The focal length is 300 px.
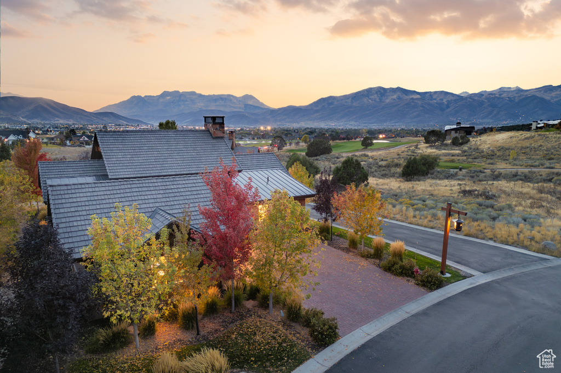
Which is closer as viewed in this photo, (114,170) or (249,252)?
(249,252)

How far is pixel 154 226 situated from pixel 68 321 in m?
5.72

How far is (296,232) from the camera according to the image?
10.9 m

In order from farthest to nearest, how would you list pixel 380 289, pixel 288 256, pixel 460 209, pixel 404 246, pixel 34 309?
pixel 460 209
pixel 404 246
pixel 380 289
pixel 288 256
pixel 34 309

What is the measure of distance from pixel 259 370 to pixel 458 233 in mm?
19067

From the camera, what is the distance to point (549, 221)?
74.4 ft

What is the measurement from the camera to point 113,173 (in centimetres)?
2047

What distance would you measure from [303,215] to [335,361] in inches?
196

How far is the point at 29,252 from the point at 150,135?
18024 mm

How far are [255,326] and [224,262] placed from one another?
273 cm

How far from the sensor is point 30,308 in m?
7.50

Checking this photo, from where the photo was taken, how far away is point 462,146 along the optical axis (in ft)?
262

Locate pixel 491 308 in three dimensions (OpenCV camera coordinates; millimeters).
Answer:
(8694, 5018, 12180)

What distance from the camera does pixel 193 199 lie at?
16.0 m

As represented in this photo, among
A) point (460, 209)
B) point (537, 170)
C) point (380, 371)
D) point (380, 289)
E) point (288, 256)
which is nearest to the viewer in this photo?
point (380, 371)

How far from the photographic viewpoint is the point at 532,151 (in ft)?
203

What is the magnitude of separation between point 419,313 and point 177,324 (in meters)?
9.63

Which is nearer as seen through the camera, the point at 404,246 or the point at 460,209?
the point at 404,246

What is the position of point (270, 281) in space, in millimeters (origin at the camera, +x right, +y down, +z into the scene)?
(-361, 3579, 11141)

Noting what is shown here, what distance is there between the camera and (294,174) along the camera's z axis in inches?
1189

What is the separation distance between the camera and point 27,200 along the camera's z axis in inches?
912

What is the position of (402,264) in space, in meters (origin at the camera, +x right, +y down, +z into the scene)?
(6.43, 4.15, 15.61)

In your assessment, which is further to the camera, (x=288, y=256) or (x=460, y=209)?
(x=460, y=209)
